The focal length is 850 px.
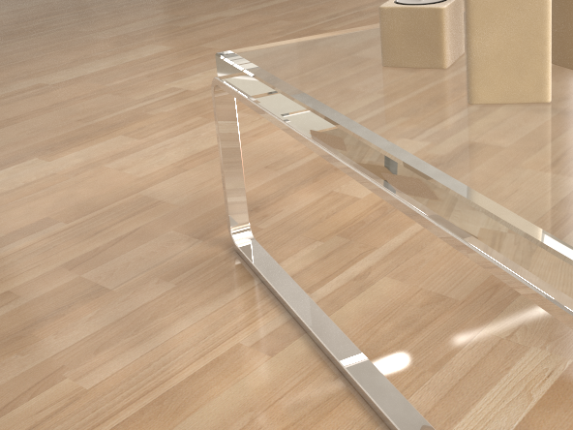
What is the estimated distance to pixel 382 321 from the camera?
2.87ft

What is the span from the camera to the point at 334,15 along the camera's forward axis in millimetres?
2304

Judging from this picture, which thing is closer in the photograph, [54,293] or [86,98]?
[54,293]

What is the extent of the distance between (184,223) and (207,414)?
41 cm

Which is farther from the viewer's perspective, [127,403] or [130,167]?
[130,167]

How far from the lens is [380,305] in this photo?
90 centimetres

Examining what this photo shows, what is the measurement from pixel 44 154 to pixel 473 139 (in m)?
0.99

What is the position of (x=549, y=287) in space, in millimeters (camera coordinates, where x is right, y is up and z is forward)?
(142, -39, 463)

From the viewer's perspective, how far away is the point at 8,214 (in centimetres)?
122

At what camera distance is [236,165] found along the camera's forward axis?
3.35ft

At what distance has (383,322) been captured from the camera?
0.87 meters

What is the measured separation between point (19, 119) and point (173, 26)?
0.81m

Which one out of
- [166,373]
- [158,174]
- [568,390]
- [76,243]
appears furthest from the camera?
[158,174]

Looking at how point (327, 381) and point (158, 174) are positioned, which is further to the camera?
point (158, 174)

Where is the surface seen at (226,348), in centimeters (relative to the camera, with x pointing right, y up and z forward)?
(-6, -13, 86)

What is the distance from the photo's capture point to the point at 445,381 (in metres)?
0.78

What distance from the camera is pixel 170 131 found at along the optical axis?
1494mm

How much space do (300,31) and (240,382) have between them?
1482 mm

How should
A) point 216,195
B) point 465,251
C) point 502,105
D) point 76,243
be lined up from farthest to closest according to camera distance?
1. point 216,195
2. point 76,243
3. point 502,105
4. point 465,251

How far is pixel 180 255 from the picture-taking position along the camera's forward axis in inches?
41.4

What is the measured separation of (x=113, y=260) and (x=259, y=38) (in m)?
1.18

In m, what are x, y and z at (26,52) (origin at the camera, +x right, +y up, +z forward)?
(-0.68, 0.42, 2.20)

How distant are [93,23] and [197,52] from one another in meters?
0.62
